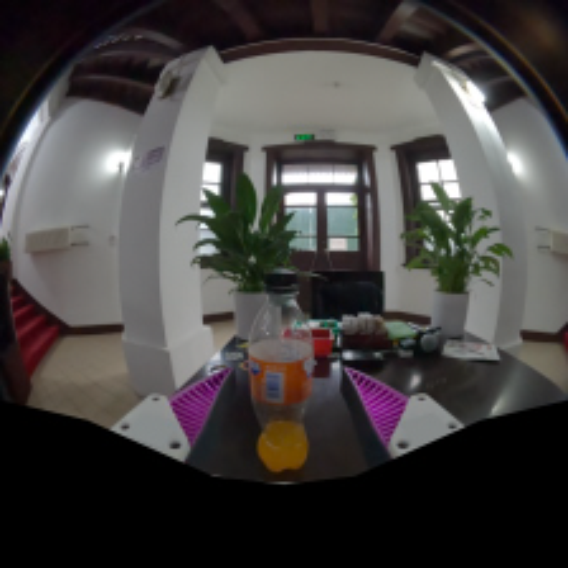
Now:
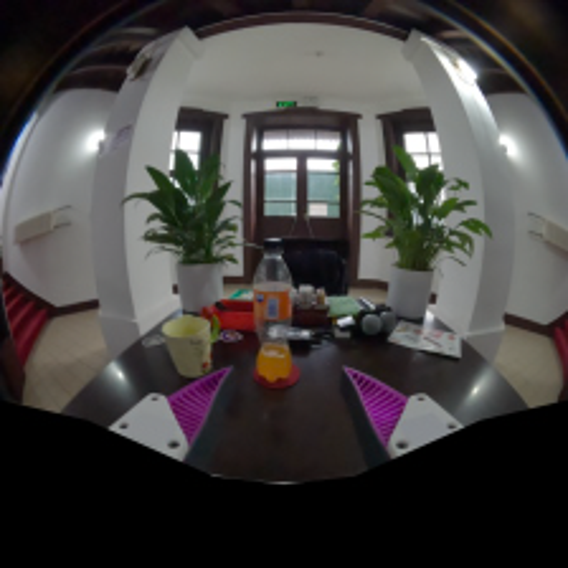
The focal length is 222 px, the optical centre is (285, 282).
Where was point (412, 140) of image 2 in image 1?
[425, 170]
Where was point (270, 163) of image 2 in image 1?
[290, 198]
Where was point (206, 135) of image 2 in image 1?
[227, 167]
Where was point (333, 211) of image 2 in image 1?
[352, 245]
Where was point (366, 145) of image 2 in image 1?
[382, 178]
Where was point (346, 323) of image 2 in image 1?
[408, 343]
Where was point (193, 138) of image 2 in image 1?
[215, 169]
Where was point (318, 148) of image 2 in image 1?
[335, 181]
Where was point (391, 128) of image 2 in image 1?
[405, 158]
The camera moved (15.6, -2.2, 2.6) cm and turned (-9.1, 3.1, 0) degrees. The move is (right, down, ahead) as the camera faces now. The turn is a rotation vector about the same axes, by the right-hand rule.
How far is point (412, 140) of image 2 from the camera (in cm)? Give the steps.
In image 1: (425, 170)
Lens distortion: too large to triangulate
Depth: about 257.3 cm
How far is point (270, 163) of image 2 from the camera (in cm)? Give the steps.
In image 1: (290, 198)
Lens distortion: too large to triangulate
Depth: about 349.9 cm
